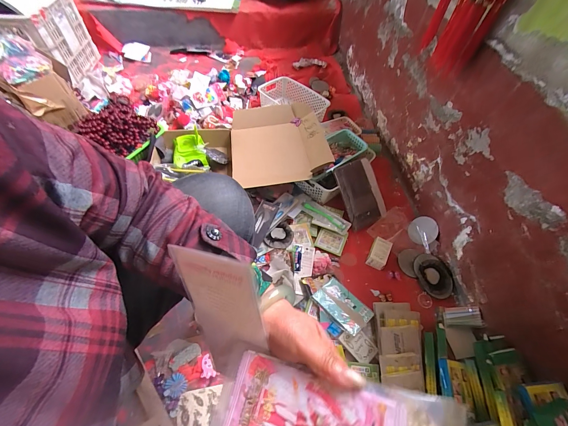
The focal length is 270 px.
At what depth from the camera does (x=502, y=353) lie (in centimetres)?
60.4

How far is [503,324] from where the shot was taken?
2.187ft

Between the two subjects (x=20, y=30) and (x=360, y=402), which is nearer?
(x=360, y=402)

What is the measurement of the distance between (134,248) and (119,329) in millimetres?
82

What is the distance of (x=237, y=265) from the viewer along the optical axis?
0.22 meters

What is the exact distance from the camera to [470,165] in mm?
704

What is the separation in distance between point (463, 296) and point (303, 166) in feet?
2.14

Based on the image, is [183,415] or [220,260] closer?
[220,260]

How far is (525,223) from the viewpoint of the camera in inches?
22.95

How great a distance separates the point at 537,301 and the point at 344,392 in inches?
23.92

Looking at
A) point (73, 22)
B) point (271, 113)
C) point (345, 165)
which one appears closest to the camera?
point (345, 165)

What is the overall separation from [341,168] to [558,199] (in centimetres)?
51.6

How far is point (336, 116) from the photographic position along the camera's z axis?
1223mm

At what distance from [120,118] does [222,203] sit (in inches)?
34.63

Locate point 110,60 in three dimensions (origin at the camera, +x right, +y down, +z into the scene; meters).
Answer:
(-0.997, -0.880, 1.550)

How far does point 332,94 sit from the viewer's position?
1.34 m

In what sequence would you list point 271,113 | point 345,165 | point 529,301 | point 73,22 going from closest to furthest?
point 529,301 → point 345,165 → point 271,113 → point 73,22

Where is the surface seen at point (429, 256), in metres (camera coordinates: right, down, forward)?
(0.462, 0.139, 0.854)

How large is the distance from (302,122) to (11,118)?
0.95 m

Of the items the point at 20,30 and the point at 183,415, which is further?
the point at 20,30

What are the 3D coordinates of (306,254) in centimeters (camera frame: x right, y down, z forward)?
(6.9, 12.6, 82.9)

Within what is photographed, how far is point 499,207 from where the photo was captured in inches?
25.37

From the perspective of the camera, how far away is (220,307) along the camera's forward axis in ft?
0.85
